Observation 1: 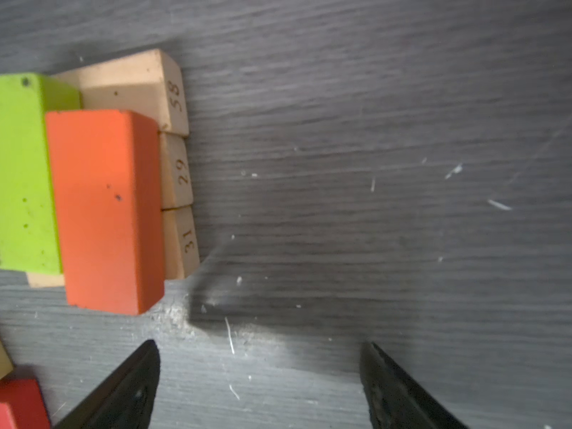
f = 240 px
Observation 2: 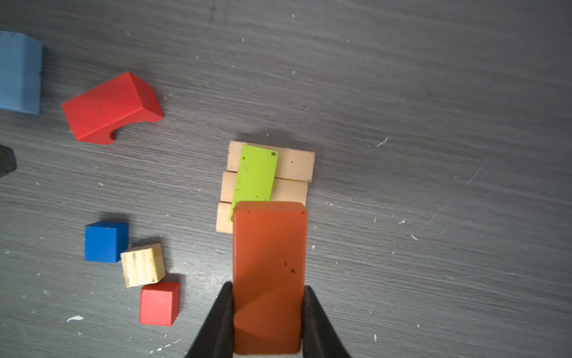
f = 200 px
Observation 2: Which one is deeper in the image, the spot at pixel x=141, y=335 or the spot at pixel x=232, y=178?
spot at pixel x=141, y=335
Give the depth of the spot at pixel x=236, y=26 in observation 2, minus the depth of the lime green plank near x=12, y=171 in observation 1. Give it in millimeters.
108
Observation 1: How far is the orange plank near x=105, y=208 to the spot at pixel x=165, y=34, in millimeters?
64
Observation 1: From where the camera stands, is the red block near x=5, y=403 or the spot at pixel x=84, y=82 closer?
spot at pixel x=84, y=82
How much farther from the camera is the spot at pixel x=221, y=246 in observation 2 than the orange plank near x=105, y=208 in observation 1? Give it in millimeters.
122
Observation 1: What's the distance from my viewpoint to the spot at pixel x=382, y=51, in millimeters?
80
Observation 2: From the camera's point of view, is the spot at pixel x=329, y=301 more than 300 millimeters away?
No
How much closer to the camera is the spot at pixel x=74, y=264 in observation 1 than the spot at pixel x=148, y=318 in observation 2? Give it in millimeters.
109
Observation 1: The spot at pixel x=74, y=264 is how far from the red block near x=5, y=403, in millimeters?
113
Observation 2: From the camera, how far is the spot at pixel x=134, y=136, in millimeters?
184
